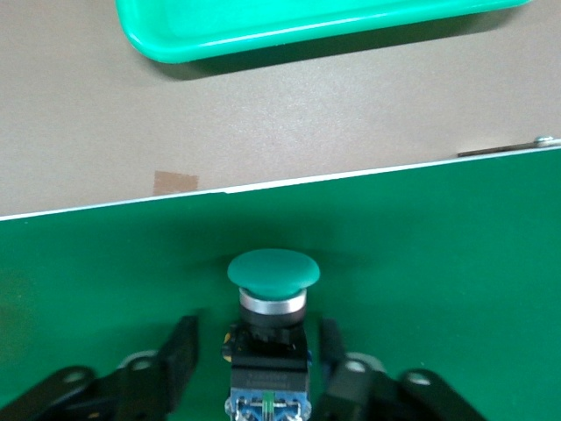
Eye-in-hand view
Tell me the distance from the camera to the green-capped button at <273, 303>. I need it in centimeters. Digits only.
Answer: 13.0
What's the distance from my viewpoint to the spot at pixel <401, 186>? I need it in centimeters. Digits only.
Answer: 15.5
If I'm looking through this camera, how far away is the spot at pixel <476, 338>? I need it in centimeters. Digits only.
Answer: 16.3
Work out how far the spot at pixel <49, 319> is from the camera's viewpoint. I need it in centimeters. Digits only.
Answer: 16.2
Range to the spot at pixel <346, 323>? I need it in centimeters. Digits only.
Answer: 16.2
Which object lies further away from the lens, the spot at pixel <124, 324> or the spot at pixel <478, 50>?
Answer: spot at pixel <478, 50>
